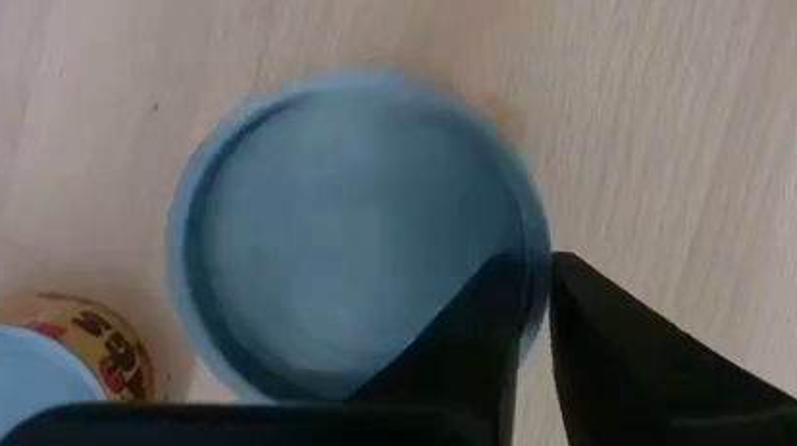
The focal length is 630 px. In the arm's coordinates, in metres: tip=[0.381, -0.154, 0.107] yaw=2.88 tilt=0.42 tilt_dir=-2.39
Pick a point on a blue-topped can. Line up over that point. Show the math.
Blue-topped can: pixel (355, 233)
Going straight down, the gripper lands at: (458, 239)
Offset right in the picture ~ -0.029 m
Offset up in the picture ~ 0.008 m
Picture right, in the arm's axes = (cos(yaw), sin(yaw)) = (cos(2.88), sin(2.88)) = (-0.966, 0.259)
Picture up, in the arm's axes = (-sin(yaw), cos(yaw)) = (-0.259, -0.966)
Move = offset right * picture right + offset up * picture up = -0.029 * (-0.966, 0.259) + 0.008 * (-0.259, -0.966) = (0.026, -0.015) m
Target = tip + move = (0.381, -0.154) + (0.026, -0.015) = (0.407, -0.169) m
Distance to move = sqrt(0.026**2 + (-0.015)**2) = 0.030 m
Lined up to begin with (within 0.02 m)? 0.030 >= 0.02, so no
